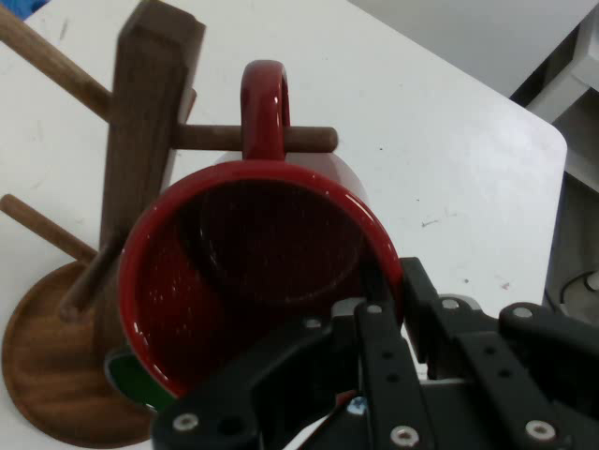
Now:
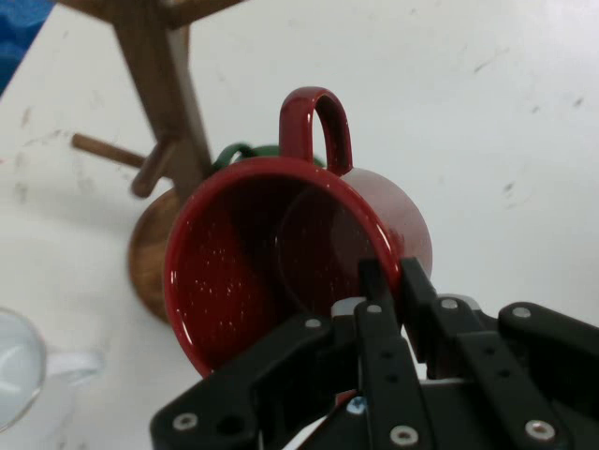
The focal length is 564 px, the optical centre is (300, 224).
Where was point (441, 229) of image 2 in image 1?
hidden
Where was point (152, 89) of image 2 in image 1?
[124, 191]
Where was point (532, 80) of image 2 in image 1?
[470, 249]
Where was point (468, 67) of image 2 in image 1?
[417, 218]
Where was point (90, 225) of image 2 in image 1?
out of view
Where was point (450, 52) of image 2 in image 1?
[405, 198]
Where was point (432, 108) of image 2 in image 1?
hidden
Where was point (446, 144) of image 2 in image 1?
hidden
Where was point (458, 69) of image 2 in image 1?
[407, 217]
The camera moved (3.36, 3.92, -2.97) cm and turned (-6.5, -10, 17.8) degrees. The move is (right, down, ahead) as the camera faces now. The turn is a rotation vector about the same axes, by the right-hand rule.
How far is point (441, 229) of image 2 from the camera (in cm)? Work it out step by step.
In image 1: hidden, so can't triangulate
Depth by eye ~ 52.2 cm
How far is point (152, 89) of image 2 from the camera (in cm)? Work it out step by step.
In image 1: (124, 191)
Lens distortion: small
With the camera's turn undone = (124, 191) rotated by (6.5, 10, -17.8) degrees = (214, 169)
Parallax in y = 169 - 89 = 80 px
Pixels from centre = 169 - 224 = -55 px
Depth = (focal length * move down - pixels from centre * move ahead) / parallax = (564 * 3.92 - (-55) * (-2.97)) / 80 = (2210.88 - 163.35) / 80 = 2047.53 / 80 = 25.6 cm
